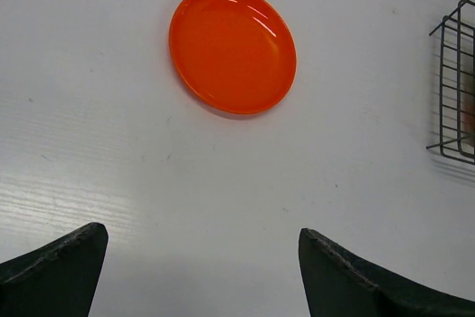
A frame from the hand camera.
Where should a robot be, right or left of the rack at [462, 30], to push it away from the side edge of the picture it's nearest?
right
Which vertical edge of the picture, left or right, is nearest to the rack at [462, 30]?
right
